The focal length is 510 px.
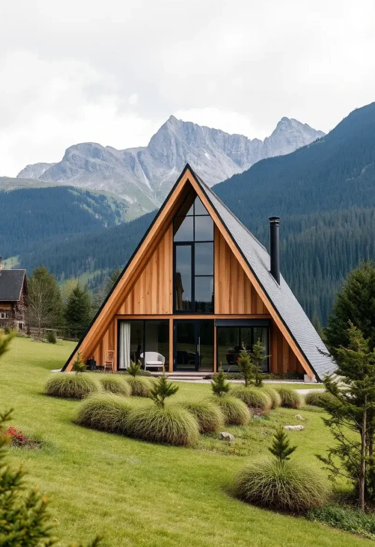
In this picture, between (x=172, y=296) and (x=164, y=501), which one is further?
(x=172, y=296)

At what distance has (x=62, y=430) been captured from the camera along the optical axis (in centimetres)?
866

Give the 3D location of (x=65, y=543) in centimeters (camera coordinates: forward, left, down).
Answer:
(470, 113, 250)

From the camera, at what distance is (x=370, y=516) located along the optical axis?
6.71 meters

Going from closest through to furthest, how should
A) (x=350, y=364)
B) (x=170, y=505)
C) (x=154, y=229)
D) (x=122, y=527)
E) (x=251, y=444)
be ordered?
(x=122, y=527)
(x=170, y=505)
(x=350, y=364)
(x=251, y=444)
(x=154, y=229)

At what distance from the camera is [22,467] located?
230 cm

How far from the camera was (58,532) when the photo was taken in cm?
480

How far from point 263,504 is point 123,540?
261 cm

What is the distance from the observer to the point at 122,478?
269 inches

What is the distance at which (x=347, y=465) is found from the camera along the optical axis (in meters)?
7.39

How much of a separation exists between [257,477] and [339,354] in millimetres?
2339

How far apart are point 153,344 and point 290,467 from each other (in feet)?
47.6

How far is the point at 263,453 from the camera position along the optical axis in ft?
30.4

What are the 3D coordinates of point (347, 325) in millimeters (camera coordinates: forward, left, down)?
(20647, -6451, 2106)

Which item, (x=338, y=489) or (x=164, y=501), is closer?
(x=164, y=501)

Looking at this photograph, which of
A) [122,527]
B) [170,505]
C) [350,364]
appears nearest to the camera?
[122,527]

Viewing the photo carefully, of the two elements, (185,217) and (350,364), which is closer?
(350,364)

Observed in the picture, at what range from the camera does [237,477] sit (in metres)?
7.15

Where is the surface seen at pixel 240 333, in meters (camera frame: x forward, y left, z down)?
(21.00, -2.19, 2.46)

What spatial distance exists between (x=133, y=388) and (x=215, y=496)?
6.99m

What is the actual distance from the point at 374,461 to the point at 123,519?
3599 mm

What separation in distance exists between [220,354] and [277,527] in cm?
1499

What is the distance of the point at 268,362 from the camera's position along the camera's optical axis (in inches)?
825
